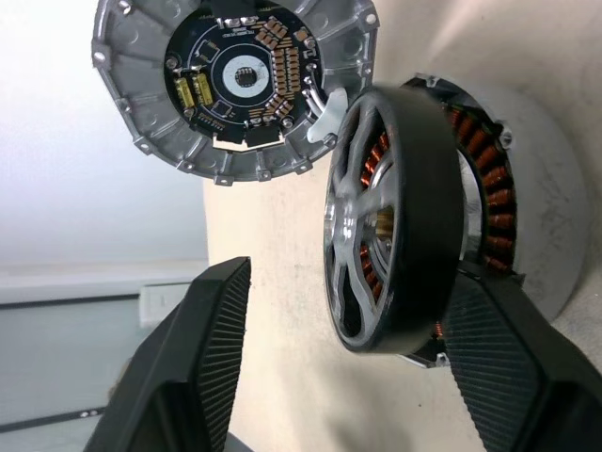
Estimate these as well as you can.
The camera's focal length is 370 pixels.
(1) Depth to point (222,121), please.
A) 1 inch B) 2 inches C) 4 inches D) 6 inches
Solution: D) 6 inches
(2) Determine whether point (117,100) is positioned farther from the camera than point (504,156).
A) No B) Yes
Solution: B) Yes
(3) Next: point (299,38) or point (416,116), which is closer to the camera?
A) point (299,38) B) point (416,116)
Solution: B) point (416,116)
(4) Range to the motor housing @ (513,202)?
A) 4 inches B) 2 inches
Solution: A) 4 inches
